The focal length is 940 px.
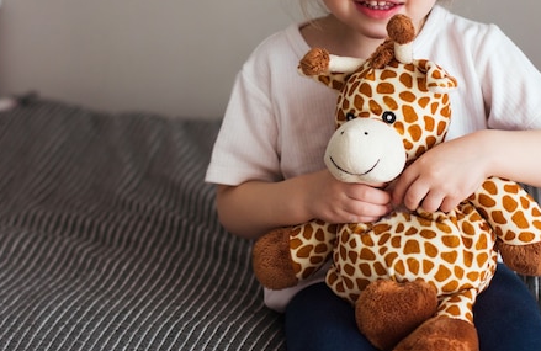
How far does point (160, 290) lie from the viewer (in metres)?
1.26

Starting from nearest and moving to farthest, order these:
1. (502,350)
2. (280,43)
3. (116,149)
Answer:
(502,350)
(280,43)
(116,149)

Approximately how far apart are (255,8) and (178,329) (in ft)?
2.85

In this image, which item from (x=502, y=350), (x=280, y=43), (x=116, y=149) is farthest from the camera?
(x=116, y=149)

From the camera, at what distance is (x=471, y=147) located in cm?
98

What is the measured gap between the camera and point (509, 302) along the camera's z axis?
40.5 inches

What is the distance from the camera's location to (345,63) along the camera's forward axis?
3.34 feet

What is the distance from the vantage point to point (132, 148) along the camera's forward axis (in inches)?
67.9

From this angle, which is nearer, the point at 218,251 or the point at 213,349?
the point at 213,349

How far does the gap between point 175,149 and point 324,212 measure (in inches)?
27.5

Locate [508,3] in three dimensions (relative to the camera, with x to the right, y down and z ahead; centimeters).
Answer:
(43, -31, 170)

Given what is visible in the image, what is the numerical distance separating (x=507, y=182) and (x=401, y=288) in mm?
169

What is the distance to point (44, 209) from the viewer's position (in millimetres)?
1524

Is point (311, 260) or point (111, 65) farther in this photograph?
point (111, 65)

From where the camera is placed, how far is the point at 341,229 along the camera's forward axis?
1024 millimetres

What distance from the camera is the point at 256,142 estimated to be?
46.0 inches

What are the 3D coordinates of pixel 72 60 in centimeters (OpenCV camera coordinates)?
(-42, -24, 198)

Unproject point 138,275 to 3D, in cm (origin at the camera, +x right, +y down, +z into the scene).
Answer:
(-18, 14, 130)

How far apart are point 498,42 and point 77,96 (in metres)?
1.13

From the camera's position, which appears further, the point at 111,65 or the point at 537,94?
the point at 111,65

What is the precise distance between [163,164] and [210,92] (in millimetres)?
317

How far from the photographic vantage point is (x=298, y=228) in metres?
1.06

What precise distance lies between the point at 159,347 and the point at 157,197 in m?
0.48
